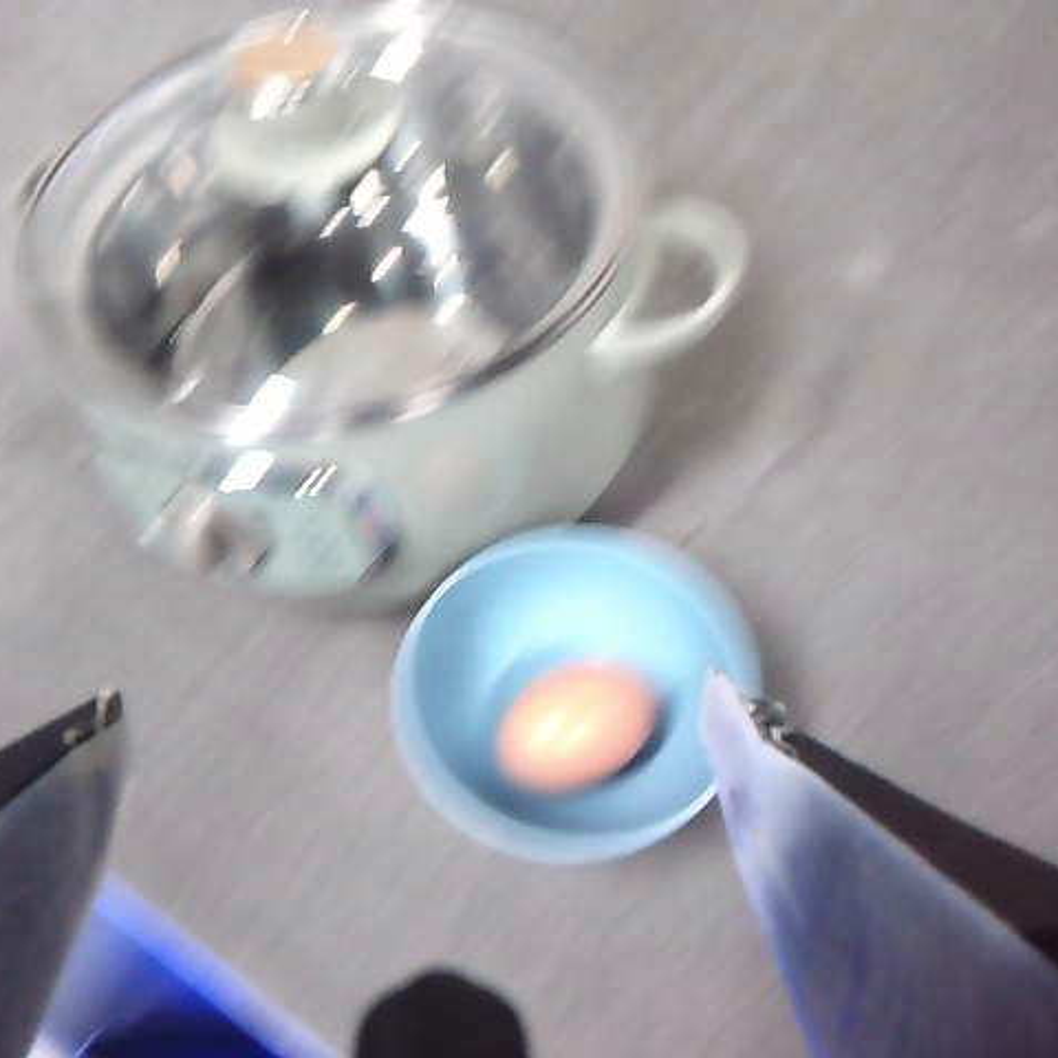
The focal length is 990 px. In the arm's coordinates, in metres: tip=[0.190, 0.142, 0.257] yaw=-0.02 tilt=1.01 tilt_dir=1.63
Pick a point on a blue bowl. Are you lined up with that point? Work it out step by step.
Blue bowl: at (552, 596)
Spot straight below the gripper: (505, 1047)
Offset right in the image ≈ 0.027 m
Offset up in the image ≈ 0.152 m
Image right, in the arm's axes = (cos(yaw), sin(yaw)) = (cos(-0.02), sin(-0.02)) = (1.000, -0.020)
Image up, in the arm's axes = (-sin(yaw), cos(yaw)) = (0.020, 1.000)
Move = offset right × image right + offset up × image up = 0.027 × (1.000, -0.020) + 0.152 × (0.020, 1.000) = (0.030, 0.151) m
Target = tip + move = (0.190, 0.142) + (0.030, 0.151) = (0.220, 0.293) m
Distance to move = √(0.030² + 0.151²) = 0.154 m
Lined up (within 0.02 m)? 0.154 ≥ 0.02, so no
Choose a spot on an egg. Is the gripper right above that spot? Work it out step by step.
Egg: at (580, 717)
Spot straight below the gripper: (505, 1047)
Offset right in the image ≈ 0.033 m
Offset up in the image ≈ 0.096 m
Image right, in the arm's axes = (cos(yaw), sin(yaw)) = (cos(-0.02), sin(-0.02)) = (1.000, -0.020)
Image up, in the arm's axes = (-sin(yaw), cos(yaw)) = (0.020, 1.000)
Move = offset right × image right + offset up × image up = 0.033 × (1.000, -0.020) + 0.096 × (0.020, 1.000) = (0.035, 0.095) m
Target = tip + move = (0.190, 0.142) + (0.035, 0.095) = (0.225, 0.237) m
Distance to move = √(0.035² + 0.095²) = 0.101 m
Lined up (within 0.02 m)? 0.101 ≥ 0.02, so no
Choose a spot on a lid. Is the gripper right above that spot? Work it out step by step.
Lid: at (247, 241)
Spot straight below the gripper: (505, 1047)
Offset right in the image ≈ -0.097 m
Offset up in the image ≈ 0.307 m
Image right, in the arm's axes = (cos(yaw), sin(yaw)) = (cos(-0.02), sin(-0.02)) = (1.000, -0.020)
Image up, in the arm's axes = (-sin(yaw), cos(yaw)) = (0.020, 1.000)
Move = offset right × image right + offset up × image up = -0.097 × (1.000, -0.020) + 0.307 × (0.020, 1.000) = (-0.091, 0.309) m
Target = tip + move = (0.190, 0.142) + (-0.091, 0.309) = (0.099, 0.451) m
Distance to move = √((-0.091)² + 0.309²) = 0.322 m
Lined up (within 0.02 m)? 0.322 ≥ 0.02, so no
